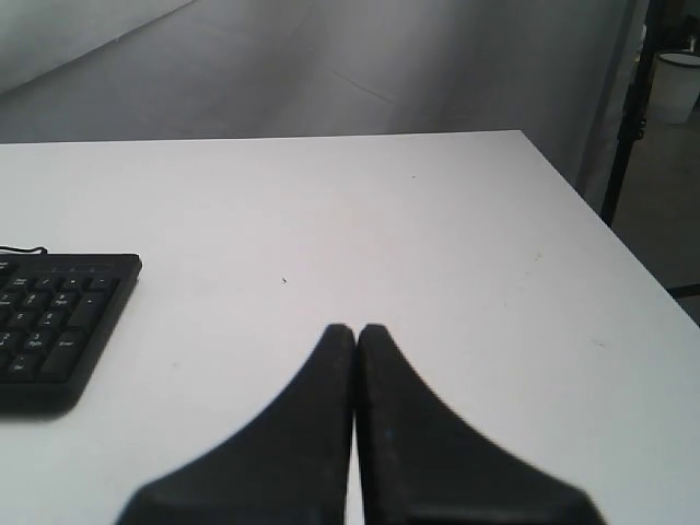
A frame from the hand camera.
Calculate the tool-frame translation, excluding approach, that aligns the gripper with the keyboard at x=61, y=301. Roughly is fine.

0.20 m to the left, 0.10 m down

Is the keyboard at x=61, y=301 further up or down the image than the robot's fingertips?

up

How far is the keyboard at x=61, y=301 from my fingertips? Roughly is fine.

roughly 0.32 m

